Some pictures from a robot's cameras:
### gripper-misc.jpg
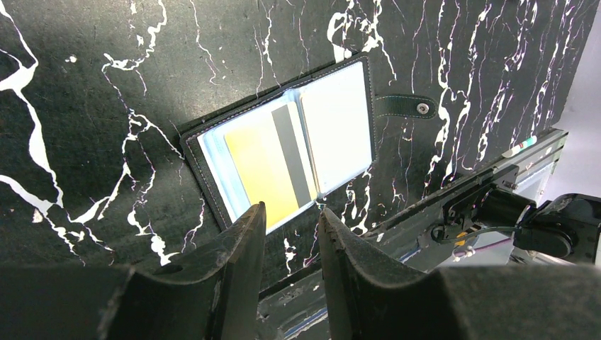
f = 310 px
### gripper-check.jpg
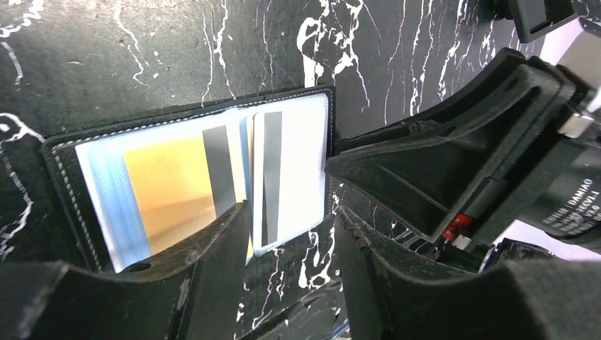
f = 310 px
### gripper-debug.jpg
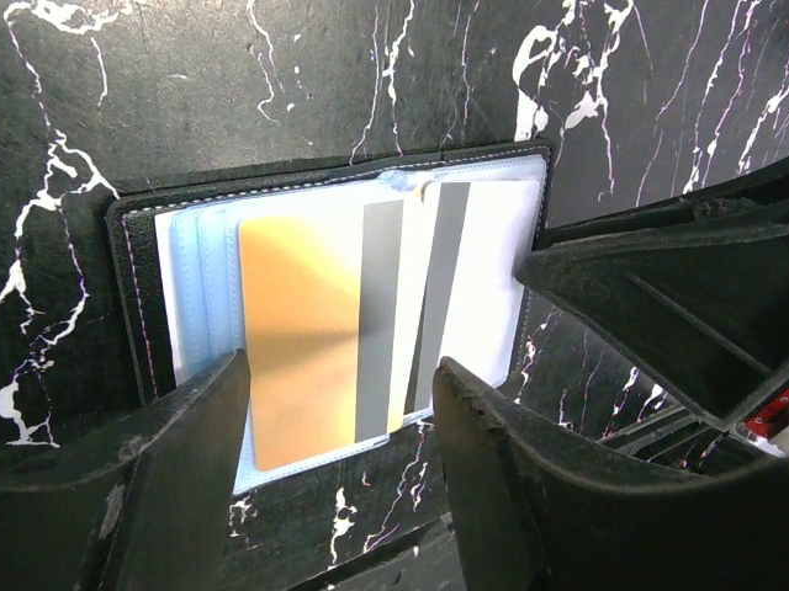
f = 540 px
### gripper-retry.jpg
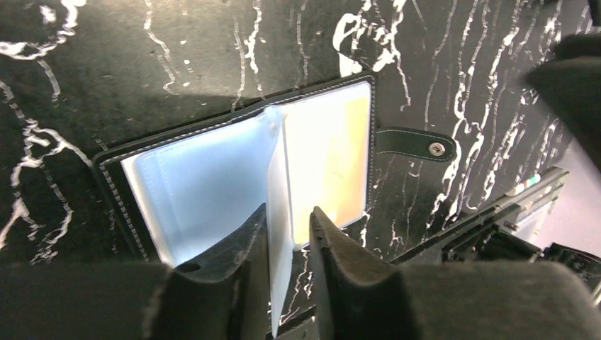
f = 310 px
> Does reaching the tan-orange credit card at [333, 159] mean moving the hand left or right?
Right
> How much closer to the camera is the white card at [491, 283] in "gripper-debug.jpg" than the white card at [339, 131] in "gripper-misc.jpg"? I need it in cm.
5 cm
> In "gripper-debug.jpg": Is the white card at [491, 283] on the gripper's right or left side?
Right
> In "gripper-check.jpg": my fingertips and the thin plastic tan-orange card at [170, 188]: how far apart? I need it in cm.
Approx. 6 cm
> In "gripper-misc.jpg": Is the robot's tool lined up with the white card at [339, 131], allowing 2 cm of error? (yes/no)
No
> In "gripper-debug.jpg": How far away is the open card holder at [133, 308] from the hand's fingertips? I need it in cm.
Approx. 6 cm
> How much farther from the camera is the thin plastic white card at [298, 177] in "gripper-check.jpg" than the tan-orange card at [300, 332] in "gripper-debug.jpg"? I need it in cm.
4 cm
